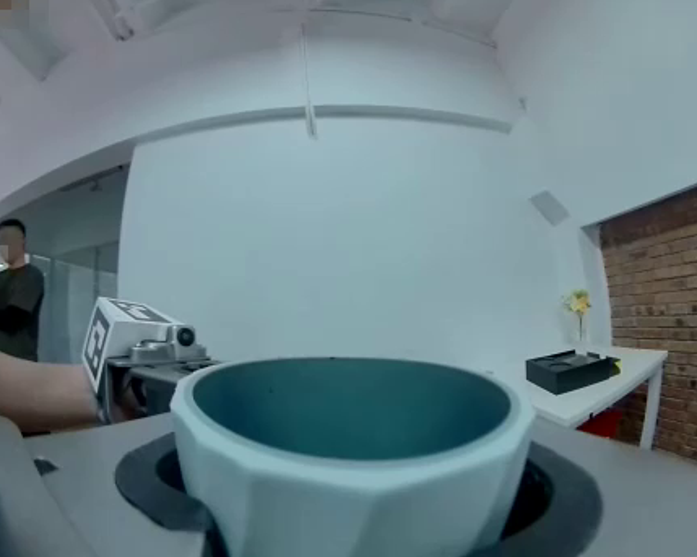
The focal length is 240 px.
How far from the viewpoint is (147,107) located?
3.305ft

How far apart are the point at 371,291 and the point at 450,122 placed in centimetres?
107.6

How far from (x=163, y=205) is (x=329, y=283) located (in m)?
0.898

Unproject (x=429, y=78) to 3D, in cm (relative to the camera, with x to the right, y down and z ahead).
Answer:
(47.5, -117.6, 116.9)

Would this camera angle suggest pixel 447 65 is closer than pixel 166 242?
No

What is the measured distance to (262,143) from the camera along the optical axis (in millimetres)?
1082

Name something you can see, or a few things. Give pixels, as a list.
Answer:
- white table (629, 369)
- pale teal faceted cup (350, 512)

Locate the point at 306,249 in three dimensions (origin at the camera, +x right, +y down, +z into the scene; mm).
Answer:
(-182, -126, 1042)

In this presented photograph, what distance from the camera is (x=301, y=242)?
1.043 m

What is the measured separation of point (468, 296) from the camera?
3.569ft

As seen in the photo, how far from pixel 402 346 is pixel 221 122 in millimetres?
1424

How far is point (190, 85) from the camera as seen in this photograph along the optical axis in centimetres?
104.4

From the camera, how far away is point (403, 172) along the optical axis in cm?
113.0

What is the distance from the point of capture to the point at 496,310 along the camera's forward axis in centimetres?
109.4

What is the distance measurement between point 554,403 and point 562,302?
0.747 meters

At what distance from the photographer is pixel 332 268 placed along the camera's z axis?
1.043m

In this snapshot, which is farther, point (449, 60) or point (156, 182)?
point (449, 60)
